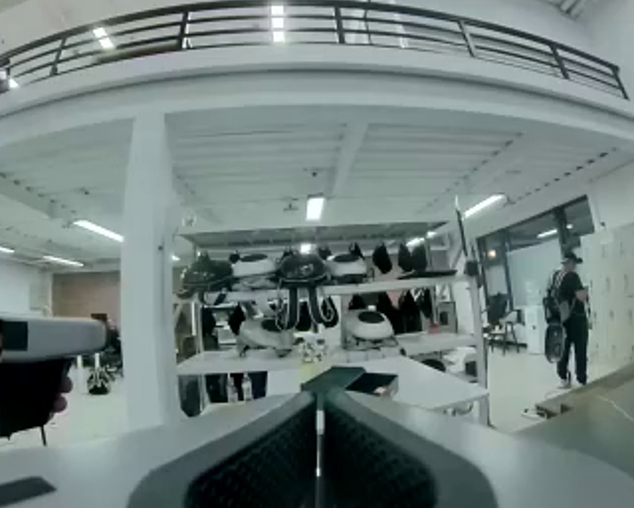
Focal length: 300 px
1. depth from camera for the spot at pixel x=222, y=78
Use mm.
Approximately 1850 millimeters
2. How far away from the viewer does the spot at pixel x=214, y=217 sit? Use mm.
Approximately 4467 millimeters
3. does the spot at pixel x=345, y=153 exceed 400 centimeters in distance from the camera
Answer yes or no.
No
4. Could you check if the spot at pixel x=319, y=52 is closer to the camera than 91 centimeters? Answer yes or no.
No
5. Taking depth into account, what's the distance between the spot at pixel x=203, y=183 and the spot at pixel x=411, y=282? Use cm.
Approximately 281.2 centimeters
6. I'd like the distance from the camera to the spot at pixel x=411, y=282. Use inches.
Approximately 71.5 inches
